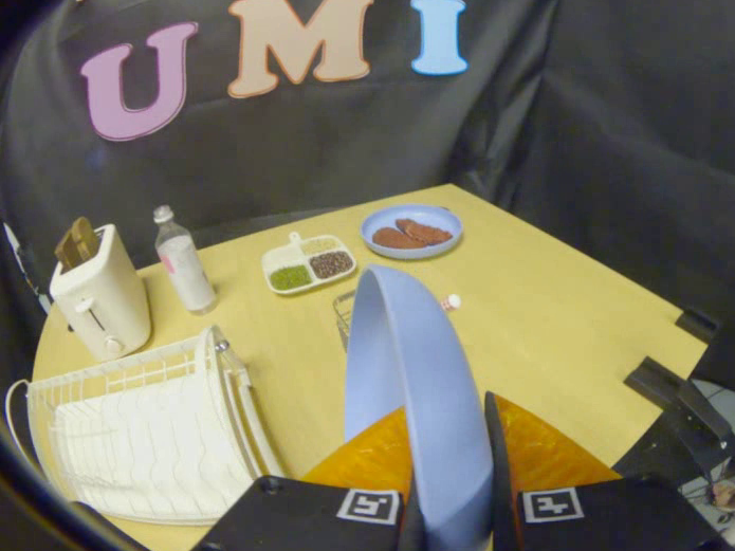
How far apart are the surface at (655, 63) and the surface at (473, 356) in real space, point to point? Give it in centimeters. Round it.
99 cm or so.

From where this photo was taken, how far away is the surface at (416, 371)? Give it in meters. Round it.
Depth: 0.10 m.

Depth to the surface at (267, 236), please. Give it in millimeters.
790 mm from the camera.

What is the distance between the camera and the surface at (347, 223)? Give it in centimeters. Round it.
The surface at (347, 223) sits about 81 cm away.

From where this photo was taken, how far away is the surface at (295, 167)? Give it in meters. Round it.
Somewhere near 0.88 m.

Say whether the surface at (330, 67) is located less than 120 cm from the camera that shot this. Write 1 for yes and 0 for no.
1

